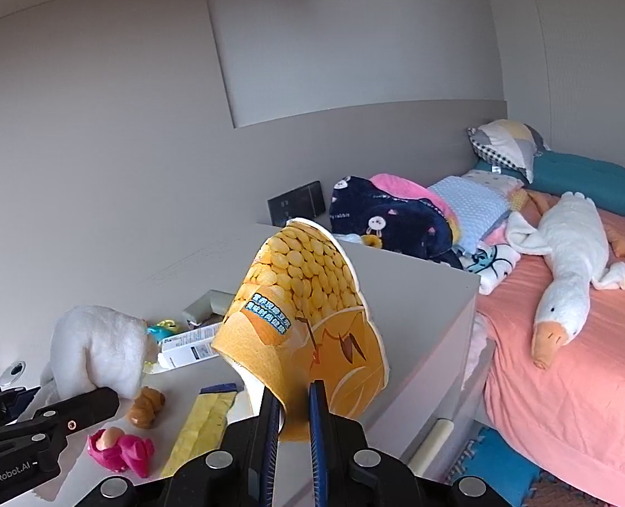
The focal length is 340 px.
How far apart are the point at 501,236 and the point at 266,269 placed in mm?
1023

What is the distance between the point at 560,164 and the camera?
4.822ft

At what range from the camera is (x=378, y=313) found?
15.64 inches

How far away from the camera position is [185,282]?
21.72 inches

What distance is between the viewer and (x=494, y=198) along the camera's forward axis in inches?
42.14

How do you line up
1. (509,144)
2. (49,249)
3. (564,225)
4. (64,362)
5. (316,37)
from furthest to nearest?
(509,144), (564,225), (316,37), (49,249), (64,362)

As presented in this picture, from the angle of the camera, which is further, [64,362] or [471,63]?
[471,63]

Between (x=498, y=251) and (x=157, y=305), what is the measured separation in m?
0.890

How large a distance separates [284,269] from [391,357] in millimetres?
231

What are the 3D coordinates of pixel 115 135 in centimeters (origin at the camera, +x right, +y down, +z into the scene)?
(-33.4, -22.0, 49.9)

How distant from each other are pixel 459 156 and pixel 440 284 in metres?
1.407

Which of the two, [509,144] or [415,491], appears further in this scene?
[509,144]

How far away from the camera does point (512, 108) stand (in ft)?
7.595

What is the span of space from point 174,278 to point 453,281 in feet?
1.503

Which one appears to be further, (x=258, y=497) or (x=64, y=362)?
(x=64, y=362)

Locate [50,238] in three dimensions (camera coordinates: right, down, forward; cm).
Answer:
(-43.2, -4.4, 44.7)

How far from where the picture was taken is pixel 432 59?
128.8 centimetres

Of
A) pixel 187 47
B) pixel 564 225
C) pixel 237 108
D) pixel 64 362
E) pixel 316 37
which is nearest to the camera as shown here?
pixel 64 362

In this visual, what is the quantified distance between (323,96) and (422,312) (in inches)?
26.66

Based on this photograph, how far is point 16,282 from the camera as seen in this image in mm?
407

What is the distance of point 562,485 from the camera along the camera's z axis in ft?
2.131

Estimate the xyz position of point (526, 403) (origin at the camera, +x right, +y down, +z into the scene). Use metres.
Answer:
(0.564, 0.359, 0.693)

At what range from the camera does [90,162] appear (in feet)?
1.565
